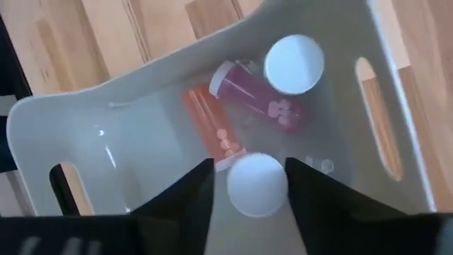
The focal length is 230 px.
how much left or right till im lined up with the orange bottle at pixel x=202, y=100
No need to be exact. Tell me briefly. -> It's 31 millimeters to the left.
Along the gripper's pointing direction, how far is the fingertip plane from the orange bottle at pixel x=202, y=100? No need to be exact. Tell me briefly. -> Approximately 63 millimeters.
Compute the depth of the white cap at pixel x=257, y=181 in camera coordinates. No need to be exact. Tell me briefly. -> Somewhere near 98 millimeters.
